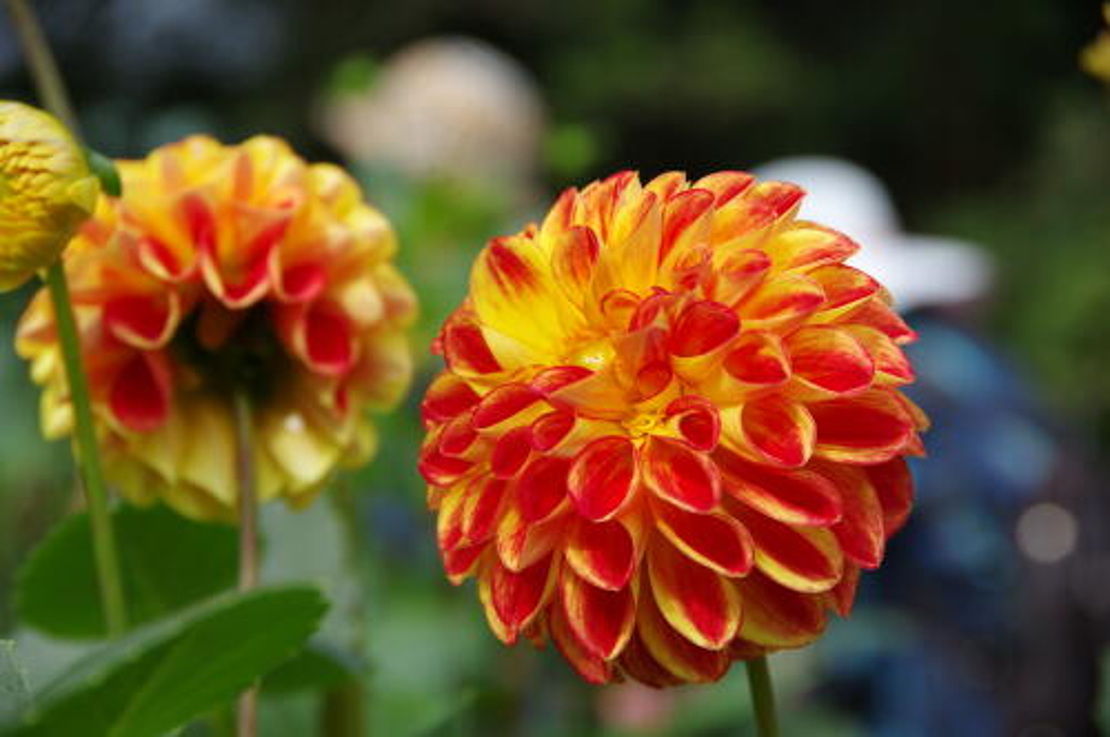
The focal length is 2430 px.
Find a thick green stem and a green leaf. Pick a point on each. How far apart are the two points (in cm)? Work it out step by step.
Thick green stem: pixel (87, 458), depth ~ 49.7 cm
Green leaf: pixel (145, 564), depth ~ 60.4 cm
Gap across the image ~ 3.1 cm
Depth gap = 60.4 - 49.7 = 10.7 cm
Distance = sqrt(gap across the image**2 + depth gap**2) = sqrt(3.1**2 + 10.7**2) = 11.1 cm
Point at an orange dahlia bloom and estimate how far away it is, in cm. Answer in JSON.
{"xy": [669, 429], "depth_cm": 45.9}
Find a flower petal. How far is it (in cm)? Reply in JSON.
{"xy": [780, 491], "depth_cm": 45.0}
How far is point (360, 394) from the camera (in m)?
0.585
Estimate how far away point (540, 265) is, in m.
0.470
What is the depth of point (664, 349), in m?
0.459
